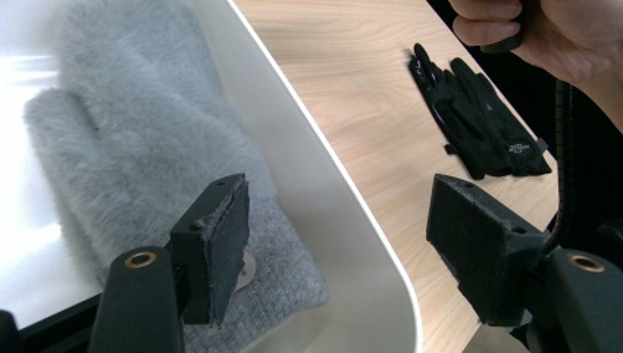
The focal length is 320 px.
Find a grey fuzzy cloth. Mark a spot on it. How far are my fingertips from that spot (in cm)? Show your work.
Where the fingertips would meet: at (338, 197), depth ≈ 11.4 cm
Grey fuzzy cloth: at (138, 137), depth ≈ 15.3 cm
Forward = object depth - fingertip depth = 15.3 - 11.4 = 3.9 cm
Right of the fingertips ≈ -9.3 cm
Down from the fingertips ≈ -2.6 cm
Total distance = sqrt(forward^2 + right^2 + down^2) = sqrt(3.9^2 + (-9.3)^2 + (-2.6)^2) = 10.4 cm
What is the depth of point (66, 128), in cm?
15.1
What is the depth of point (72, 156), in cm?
14.7
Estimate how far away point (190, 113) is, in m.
0.163
